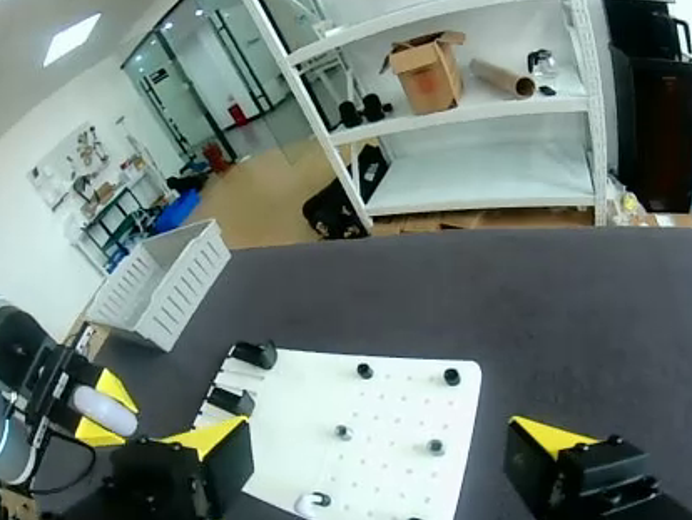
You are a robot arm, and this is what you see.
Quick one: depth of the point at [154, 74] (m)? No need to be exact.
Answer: 3.46 metres
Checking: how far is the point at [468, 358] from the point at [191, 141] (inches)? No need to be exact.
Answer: 183 inches
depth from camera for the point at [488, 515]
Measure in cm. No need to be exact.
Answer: 18 centimetres
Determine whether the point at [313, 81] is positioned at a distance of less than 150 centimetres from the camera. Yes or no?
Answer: No
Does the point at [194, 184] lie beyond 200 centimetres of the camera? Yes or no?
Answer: Yes
